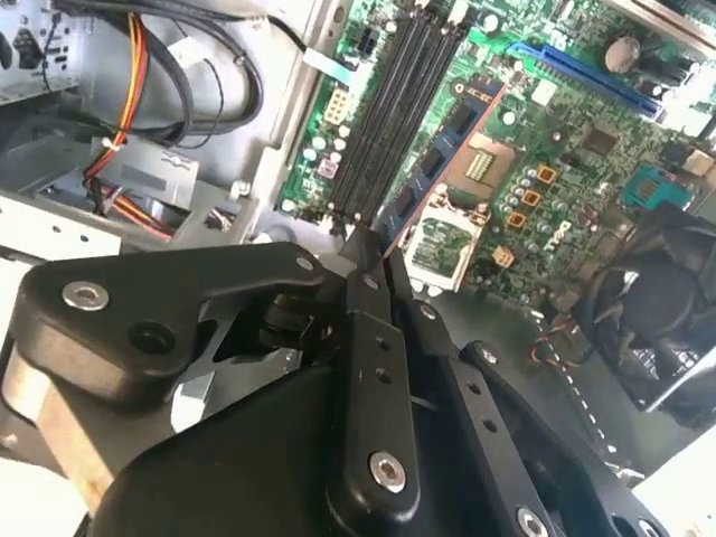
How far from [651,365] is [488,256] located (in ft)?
0.439

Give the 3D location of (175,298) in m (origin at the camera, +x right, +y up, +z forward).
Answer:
(-0.032, -0.005, 0.078)

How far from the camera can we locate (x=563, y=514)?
0.272 feet

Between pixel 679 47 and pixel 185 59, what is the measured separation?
0.302m

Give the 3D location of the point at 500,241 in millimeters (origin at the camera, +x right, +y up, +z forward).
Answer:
(108, 20, 333)

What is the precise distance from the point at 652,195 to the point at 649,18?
0.106 meters

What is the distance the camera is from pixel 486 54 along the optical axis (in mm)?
267

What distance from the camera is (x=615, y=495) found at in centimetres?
8.0

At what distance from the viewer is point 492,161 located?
30.0cm

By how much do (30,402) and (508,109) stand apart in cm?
29.0

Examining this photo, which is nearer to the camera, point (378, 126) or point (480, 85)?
point (480, 85)

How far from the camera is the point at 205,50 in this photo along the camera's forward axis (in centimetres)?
27.8

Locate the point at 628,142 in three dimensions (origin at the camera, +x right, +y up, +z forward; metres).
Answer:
(0.183, 0.085, 0.296)

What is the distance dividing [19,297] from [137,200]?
0.263 metres

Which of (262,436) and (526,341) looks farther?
(526,341)

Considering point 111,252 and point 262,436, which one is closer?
point 262,436

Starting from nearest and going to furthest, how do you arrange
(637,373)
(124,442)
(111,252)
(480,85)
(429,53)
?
1. (124,442)
2. (480,85)
3. (111,252)
4. (637,373)
5. (429,53)

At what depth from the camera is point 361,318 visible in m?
0.098

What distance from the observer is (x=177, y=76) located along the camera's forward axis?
255 millimetres

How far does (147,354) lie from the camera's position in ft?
0.214

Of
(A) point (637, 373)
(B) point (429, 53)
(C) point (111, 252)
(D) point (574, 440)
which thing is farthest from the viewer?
(B) point (429, 53)

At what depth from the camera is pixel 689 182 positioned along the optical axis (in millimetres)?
283

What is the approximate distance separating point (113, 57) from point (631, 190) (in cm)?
35.7
